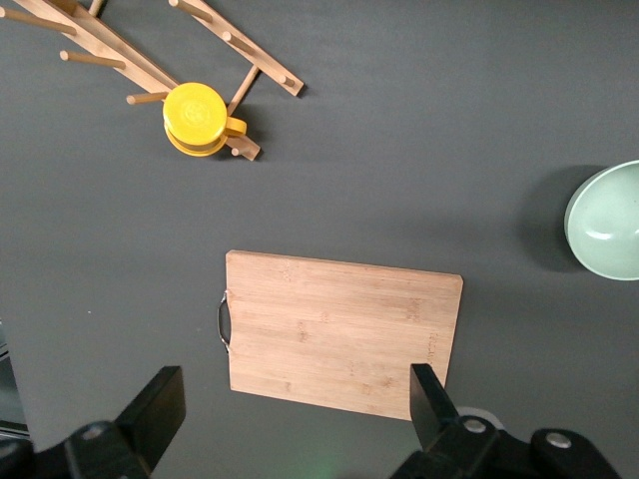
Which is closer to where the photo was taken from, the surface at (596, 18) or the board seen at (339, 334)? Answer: the surface at (596, 18)
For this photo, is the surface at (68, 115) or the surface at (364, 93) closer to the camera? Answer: the surface at (364, 93)
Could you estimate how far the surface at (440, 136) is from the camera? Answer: 19 inches
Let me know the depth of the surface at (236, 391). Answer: 25 inches
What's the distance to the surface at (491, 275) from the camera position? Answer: 20 inches
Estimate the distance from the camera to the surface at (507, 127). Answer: 18 inches
